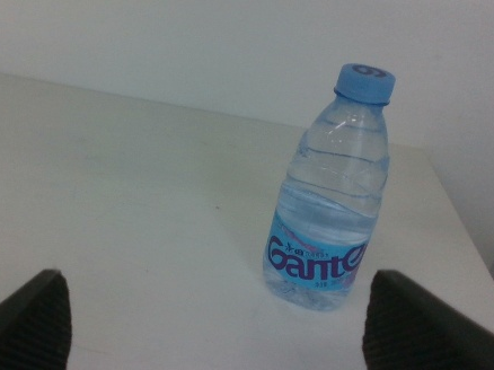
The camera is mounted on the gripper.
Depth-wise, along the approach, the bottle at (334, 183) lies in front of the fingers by 0.190 m.
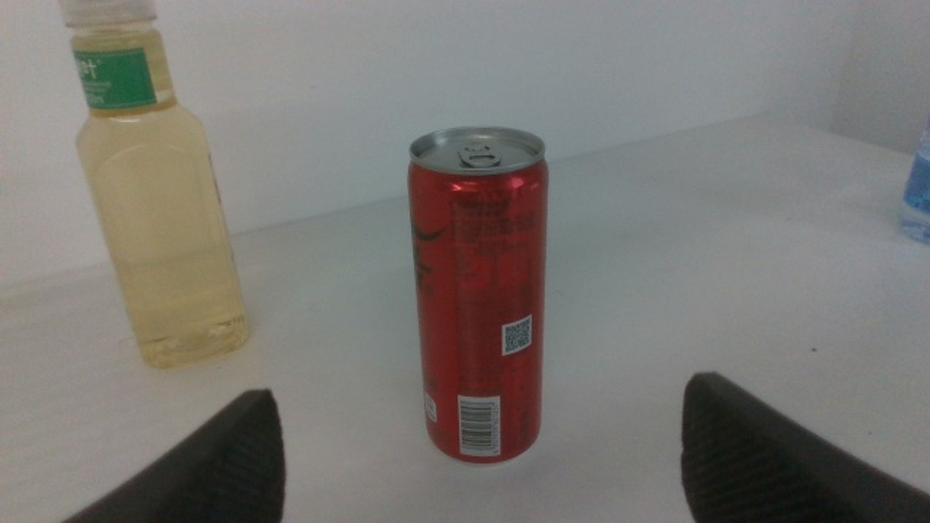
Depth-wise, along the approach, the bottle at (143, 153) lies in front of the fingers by 0.230 m.
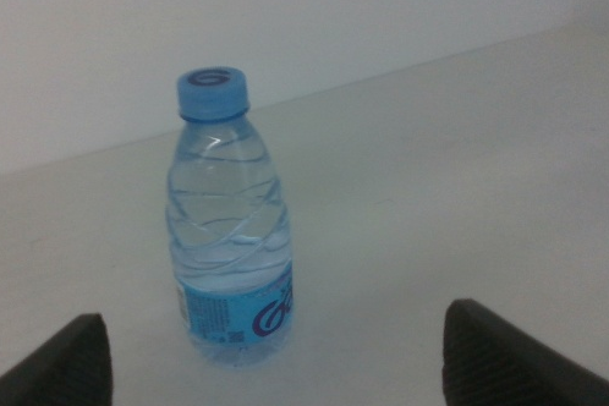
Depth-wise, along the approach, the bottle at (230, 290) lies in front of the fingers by 0.144 m.
